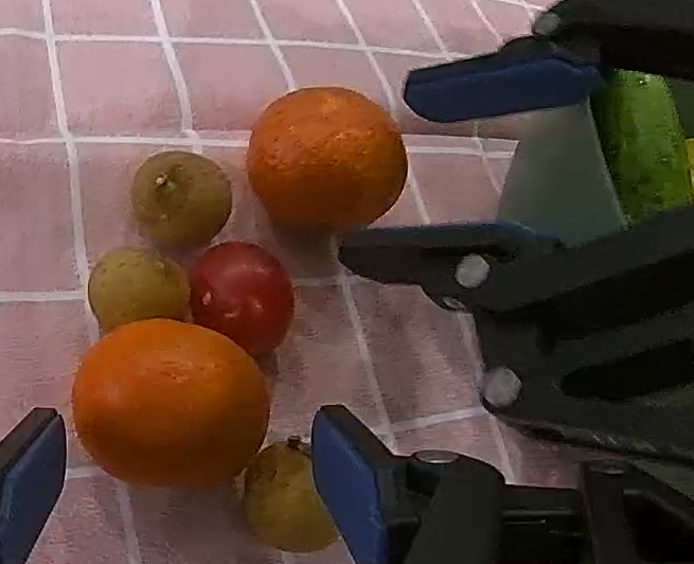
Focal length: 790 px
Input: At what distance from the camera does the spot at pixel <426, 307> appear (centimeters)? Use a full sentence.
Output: The range from the camera to the spot at pixel <426, 307> is 25.2 centimeters.
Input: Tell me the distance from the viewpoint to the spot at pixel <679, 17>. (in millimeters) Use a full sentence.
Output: Measured from the camera, the spot at pixel <679, 17> is 153 millimeters away.
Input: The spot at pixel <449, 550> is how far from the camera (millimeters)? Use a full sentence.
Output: The camera is separated from the spot at pixel <449, 550> by 87 millimeters.
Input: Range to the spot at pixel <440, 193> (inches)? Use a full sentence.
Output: Along the camera's viewing axis, the spot at pixel <440, 193> is 10.9 inches out.
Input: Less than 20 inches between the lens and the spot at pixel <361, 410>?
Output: Yes.
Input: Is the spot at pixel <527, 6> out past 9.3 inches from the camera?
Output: Yes.
